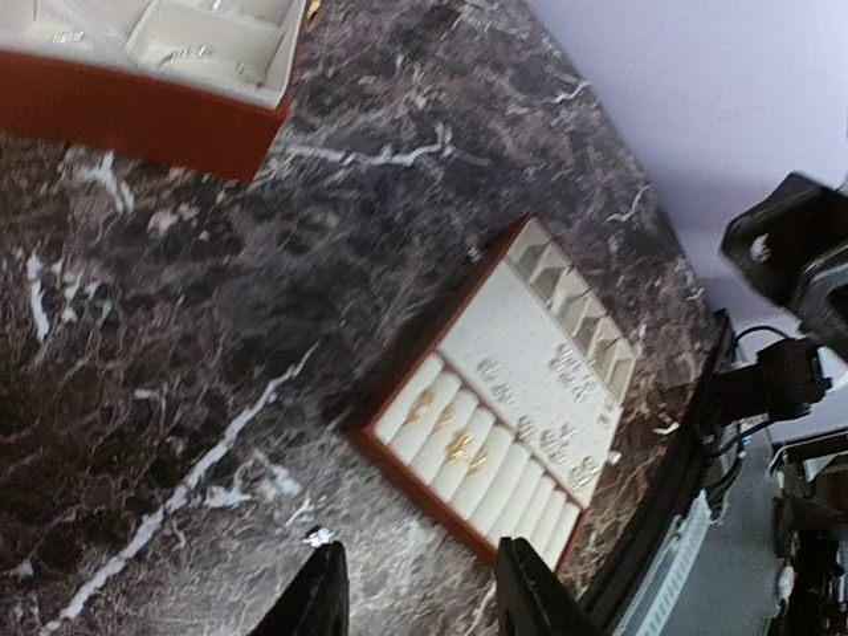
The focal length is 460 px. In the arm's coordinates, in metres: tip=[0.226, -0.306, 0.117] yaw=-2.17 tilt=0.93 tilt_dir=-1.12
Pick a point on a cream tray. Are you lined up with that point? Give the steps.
Cream tray: pixel (493, 431)
Spot straight below the gripper: (277, 519)
Offset right in the image ≈ 0.111 m
Offset up in the image ≈ 0.045 m
Image right, in the arm's axes = (cos(yaw), sin(yaw)) = (cos(-2.17), sin(-2.17)) = (-0.564, -0.826)
Image up, in the arm's axes = (-sin(yaw), cos(yaw)) = (0.826, -0.564)
Move = offset right × image right + offset up × image up = 0.111 × (-0.564, -0.826) + 0.045 × (0.826, -0.564) = (-0.025, -0.117) m
Target = tip + move = (0.226, -0.306) + (-0.025, -0.117) = (0.201, -0.423) m
Length of the move = √((-0.025)² + (-0.117)²) = 0.120 m
Lined up (within 0.02 m)? 0.120 ≥ 0.02, so no
